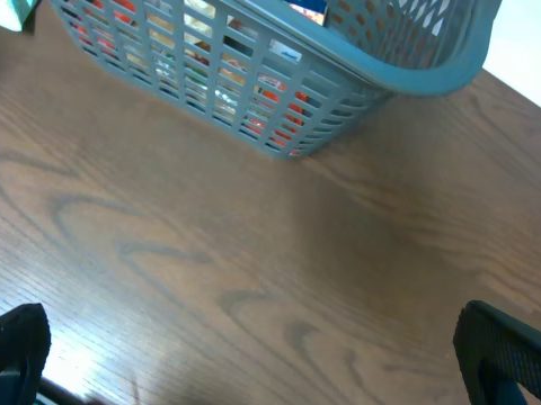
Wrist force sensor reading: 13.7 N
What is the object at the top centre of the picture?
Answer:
It is a blue-grey plastic basket with slotted sides.
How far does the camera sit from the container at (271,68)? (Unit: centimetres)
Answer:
30.4 cm
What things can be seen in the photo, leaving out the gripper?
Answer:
A basket with colourful items inside, a wooden surface, and part of a mint green item
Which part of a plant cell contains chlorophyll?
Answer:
The chloroplast
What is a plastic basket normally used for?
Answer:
It is used for holding, storing and carrying things.
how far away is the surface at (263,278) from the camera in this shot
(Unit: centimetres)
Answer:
46.1 cm
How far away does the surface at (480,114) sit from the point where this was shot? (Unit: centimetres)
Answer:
61.7 cm
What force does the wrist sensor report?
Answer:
13.7 N
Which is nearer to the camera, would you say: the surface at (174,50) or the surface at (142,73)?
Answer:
The surface at (174,50)
